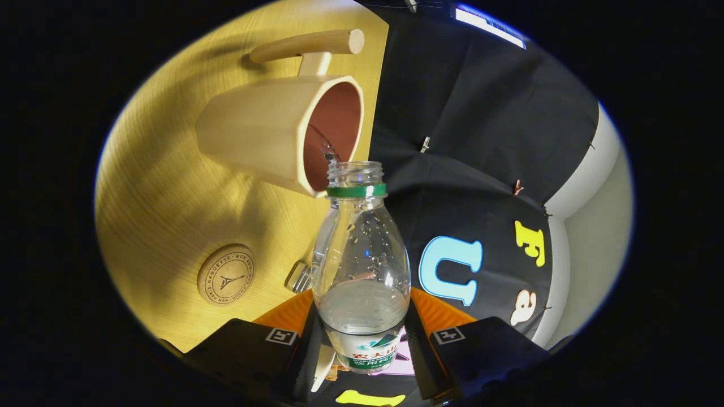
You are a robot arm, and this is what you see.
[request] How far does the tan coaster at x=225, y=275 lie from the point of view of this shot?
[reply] 176 mm
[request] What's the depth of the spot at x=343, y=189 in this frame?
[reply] 87 mm
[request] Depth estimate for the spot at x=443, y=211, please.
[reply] 788 mm
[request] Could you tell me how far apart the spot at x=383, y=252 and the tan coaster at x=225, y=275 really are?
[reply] 222 mm
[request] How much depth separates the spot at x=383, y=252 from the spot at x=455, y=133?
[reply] 773 mm
